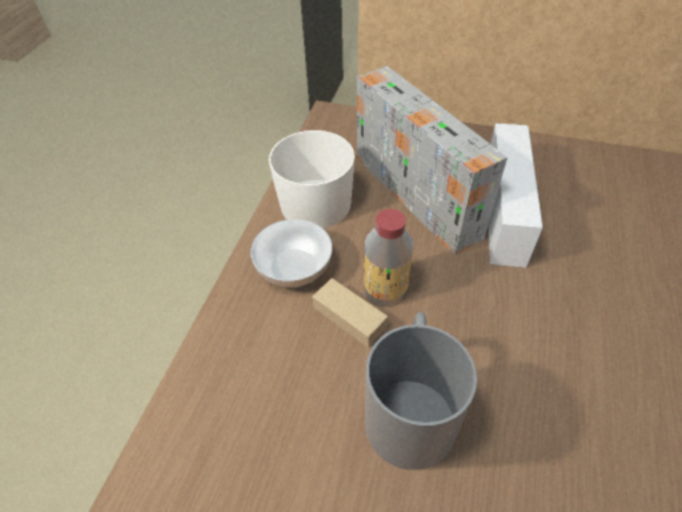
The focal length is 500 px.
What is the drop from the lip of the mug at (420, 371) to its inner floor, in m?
around 0.104 m
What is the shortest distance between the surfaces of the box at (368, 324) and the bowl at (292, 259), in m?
around 0.012 m
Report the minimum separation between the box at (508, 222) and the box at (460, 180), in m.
around 0.007 m
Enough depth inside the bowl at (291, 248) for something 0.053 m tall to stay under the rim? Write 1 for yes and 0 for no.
0
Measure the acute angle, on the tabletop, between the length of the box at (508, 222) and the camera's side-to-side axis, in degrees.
around 81°
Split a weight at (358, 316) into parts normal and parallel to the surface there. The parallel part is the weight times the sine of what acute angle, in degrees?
around 0°
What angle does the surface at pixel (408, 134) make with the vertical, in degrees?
around 0°
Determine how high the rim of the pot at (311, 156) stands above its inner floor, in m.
around 0.079 m
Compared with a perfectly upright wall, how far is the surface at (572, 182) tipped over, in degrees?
around 90°
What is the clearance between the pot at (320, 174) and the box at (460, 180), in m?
around 0.046 m
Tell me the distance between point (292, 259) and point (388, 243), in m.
around 0.158 m
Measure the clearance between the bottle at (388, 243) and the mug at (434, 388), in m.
around 0.059 m
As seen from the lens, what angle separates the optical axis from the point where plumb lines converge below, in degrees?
around 40°
